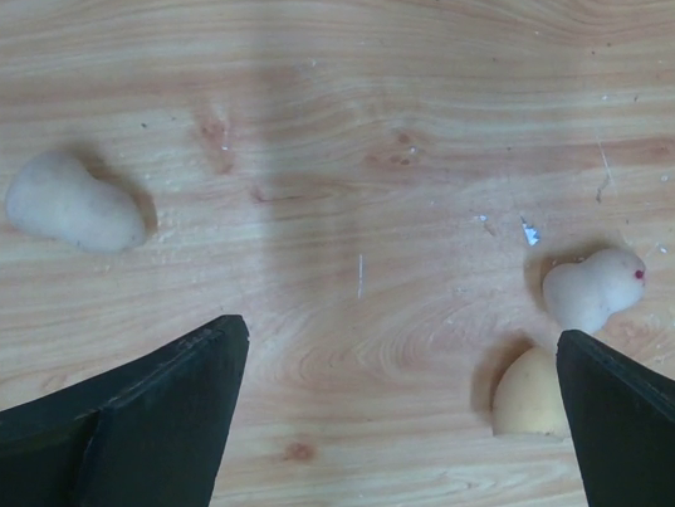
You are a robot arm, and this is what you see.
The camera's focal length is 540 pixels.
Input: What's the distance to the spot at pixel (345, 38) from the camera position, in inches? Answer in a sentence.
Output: The distance from the camera to the spot at pixel (345, 38) is 10.4 in.
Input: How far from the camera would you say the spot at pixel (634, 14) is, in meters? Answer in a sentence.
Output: The range from the camera to the spot at pixel (634, 14) is 0.263 m.
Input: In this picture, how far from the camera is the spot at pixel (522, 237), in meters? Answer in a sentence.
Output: The spot at pixel (522, 237) appears at a camera distance of 0.282 m.
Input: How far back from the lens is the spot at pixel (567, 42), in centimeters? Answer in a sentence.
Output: The camera is separated from the spot at pixel (567, 42) by 26.5 cm.
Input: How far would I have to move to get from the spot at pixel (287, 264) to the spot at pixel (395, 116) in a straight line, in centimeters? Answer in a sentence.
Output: The vector from the spot at pixel (287, 264) to the spot at pixel (395, 116) has a length of 9.2 cm.
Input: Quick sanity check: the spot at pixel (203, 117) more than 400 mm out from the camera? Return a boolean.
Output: False
